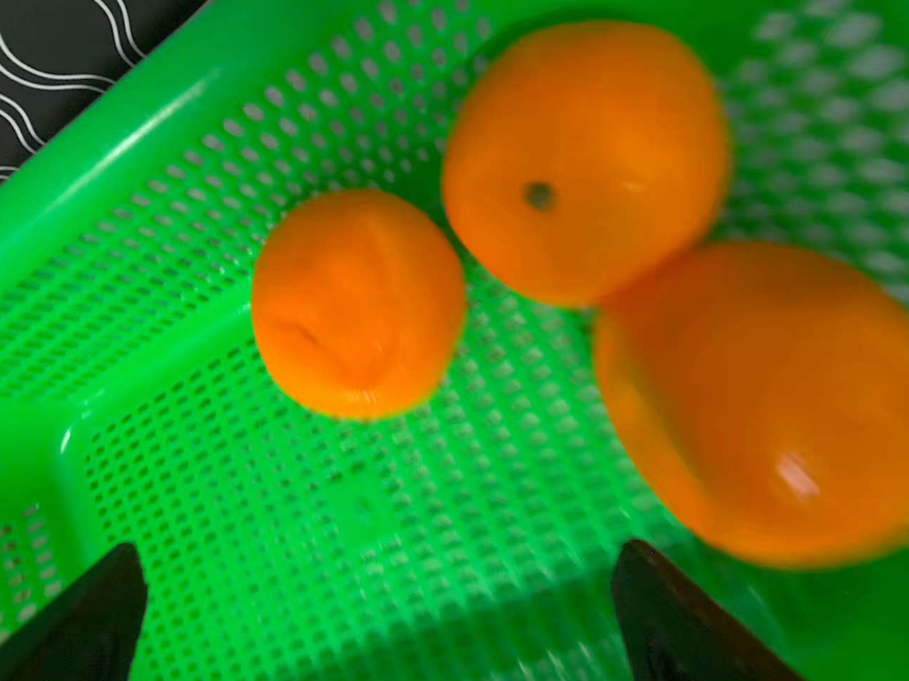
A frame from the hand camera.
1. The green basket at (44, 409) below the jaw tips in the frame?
No.
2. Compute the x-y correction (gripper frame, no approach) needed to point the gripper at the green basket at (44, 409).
Move the gripper 0.160 m to the left and 0.053 m down.
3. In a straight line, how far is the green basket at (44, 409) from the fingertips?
I'd put it at 0.204 m.
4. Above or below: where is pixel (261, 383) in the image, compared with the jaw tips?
Pixel (261, 383) appears above the jaw tips in the image.
